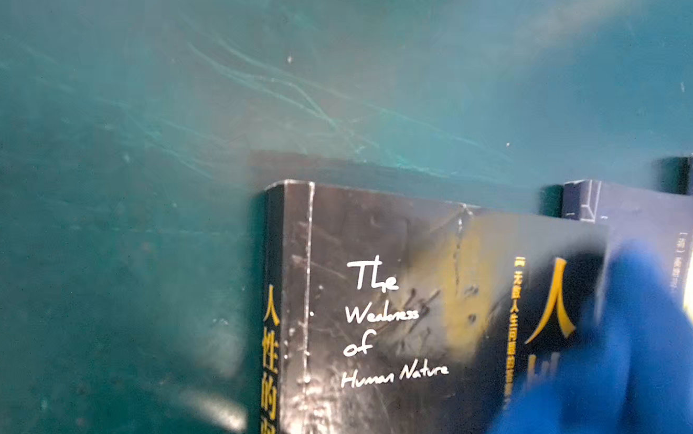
Pixel <401, 334> — depth? Measure in inches. Digits only.
=> 4
Pixel <227, 126> — depth? Measure in inches. Digits only.
=> 3
Pixel <104, 302> — depth? Measure in inches. Digits only.
=> 3
Pixel <308, 391> — depth? Measure in inches. Digits only.
=> 3
Pixel <529, 47> — depth? Measure in inches. Digits only.
=> 6
Pixel <97, 198> — depth? Measure in inches. Digits only.
=> 3
